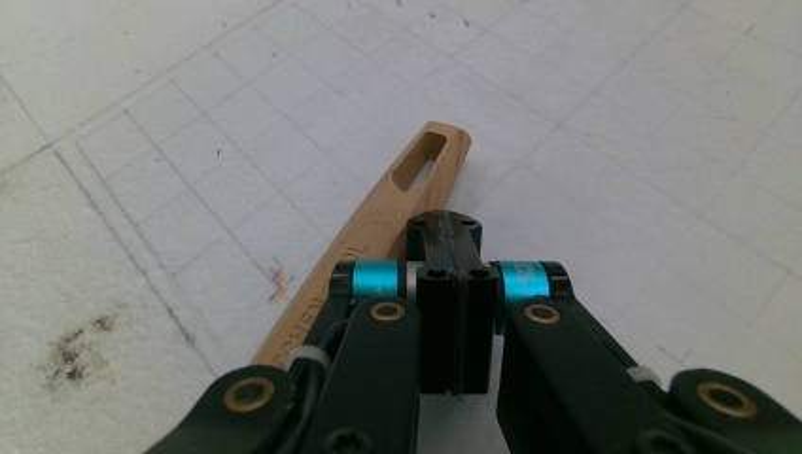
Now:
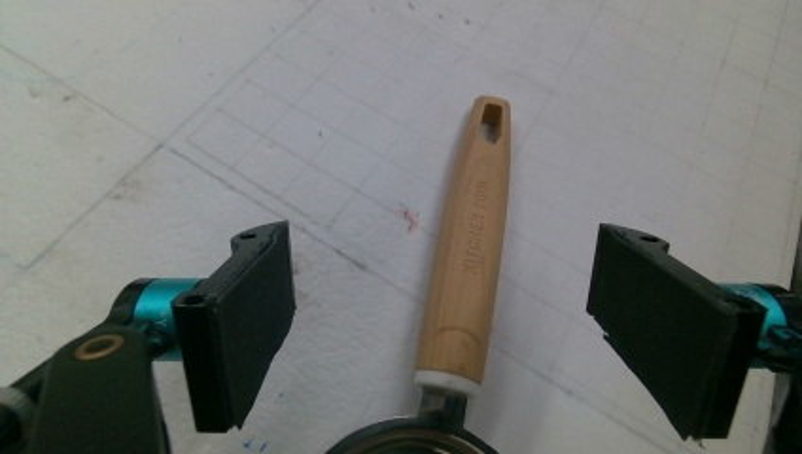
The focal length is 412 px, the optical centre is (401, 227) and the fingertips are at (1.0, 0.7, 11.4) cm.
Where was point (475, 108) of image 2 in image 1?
[415, 137]
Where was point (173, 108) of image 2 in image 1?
[81, 106]
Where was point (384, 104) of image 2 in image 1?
[312, 123]
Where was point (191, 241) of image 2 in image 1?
[20, 263]
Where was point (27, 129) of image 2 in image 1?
out of view
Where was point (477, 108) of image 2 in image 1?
[416, 137]
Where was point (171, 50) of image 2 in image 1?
[112, 42]
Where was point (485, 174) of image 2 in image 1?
[365, 237]
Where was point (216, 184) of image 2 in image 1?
[80, 198]
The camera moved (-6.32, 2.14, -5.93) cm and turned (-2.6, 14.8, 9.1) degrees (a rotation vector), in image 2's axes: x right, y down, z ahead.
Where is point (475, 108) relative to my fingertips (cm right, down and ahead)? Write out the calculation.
Same point in image 1: (415, 137)
Lens distortion: small
Corrected for the turn = (415, 137) rotated by (2.6, -14.8, -9.1) degrees = (290, 122)
Parallax in x = 290 - 475 = -185 px
Pixels from centre = 290 - 401 = -111 px
Depth = (focal length * move right - pixels from centre * move ahead) / parallax = (412 * (-6.32) - (-111) * (-5.93)) / (-185) = (-2603.84 - 658.23) / (-185) = -3262.07 / (-185) = 17.6 cm
Right of the camera = (x - centre x) * depth / focal length = (475 - 401) * 17.6 / 412 = 3.2 cm
Down from the camera = (y - centre y) * depth / focal length = (108 - 227) * 17.6 / 412 = -5.1 cm
From the fingertips = (right, down, depth) - fingertips = (3.2, -5.1, 17.6) - (1.0, 0.7, 11.4) = (2.2, -5.8, 6.2) cm
Is that point where the fingertips would close? no
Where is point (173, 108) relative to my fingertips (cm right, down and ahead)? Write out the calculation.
Same point in image 1: (81, 106)
Lens distortion: small
Corrected for the turn = (81, 106) rotated by (2.6, -14.8, -9.1) degrees = (-171, 124)
Parallax in x = -171 - 173 = -344 px
Pixels from centre = -171 - 401 = -572 px
Depth = (focal length * move right - pixels from centre * move ahead) / parallax = (412 * (-6.32) - (-572) * (-5.93)) / (-344) = (-2603.84 - 3391.96) / (-344) = -5995.8 / (-344) = 17.4 cm
Right of the camera = (x - centre x) * depth / focal length = (173 - 401) * 17.4 / 412 = -9.6 cm
Down from the camera = (y - centre y) * depth / focal length = (108 - 227) * 17.4 / 412 = -5.0 cm
From the fingertips = (right, down, depth) - fingertips = (-9.6, -5.0, 17.4) - (1.0, 0.7, 11.4) = (-10.6, -5.7, 6.0) cm
Is that point where the fingertips would close? no
